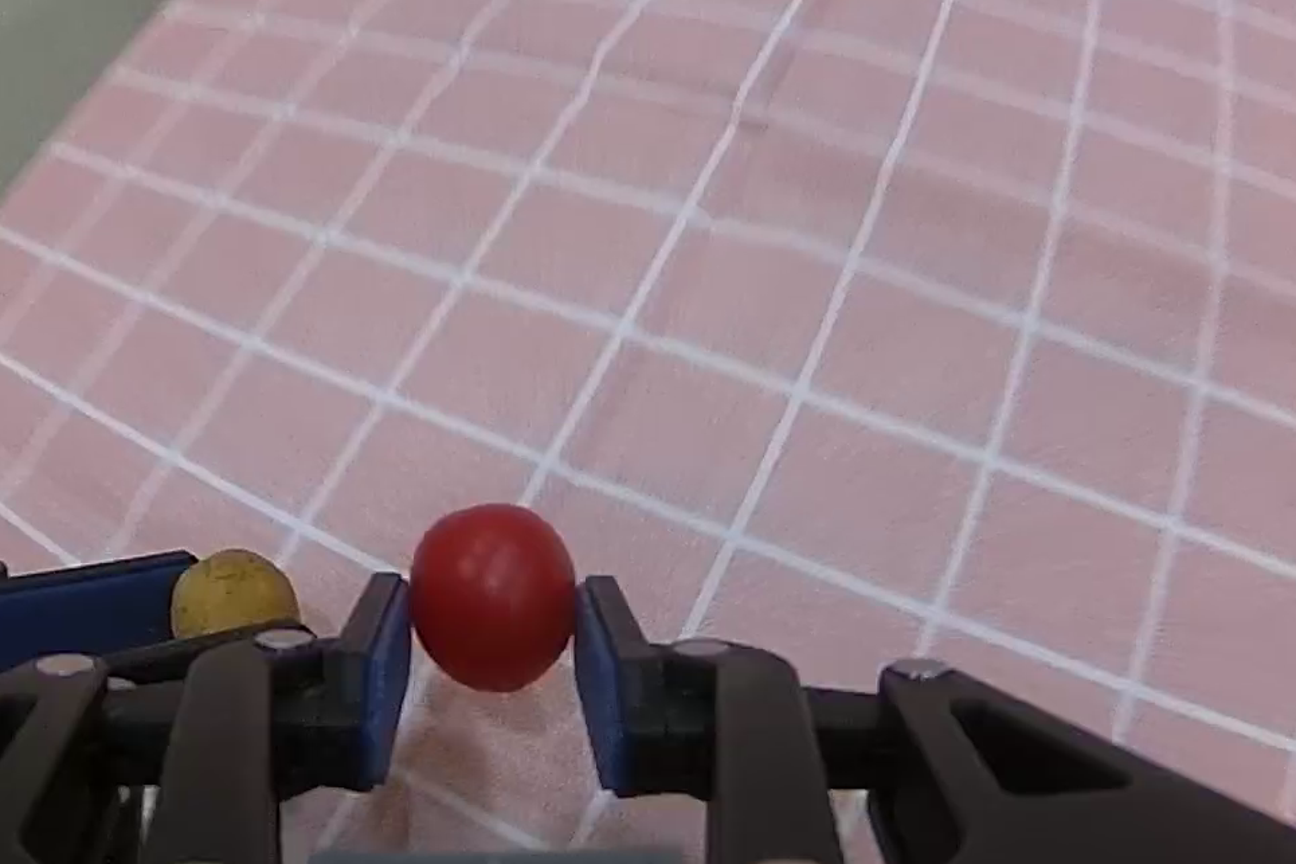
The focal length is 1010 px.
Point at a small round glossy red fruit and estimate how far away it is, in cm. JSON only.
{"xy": [492, 599], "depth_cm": 13.7}
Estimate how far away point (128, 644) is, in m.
0.178
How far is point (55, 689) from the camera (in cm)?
8.5
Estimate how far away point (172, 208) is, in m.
0.311
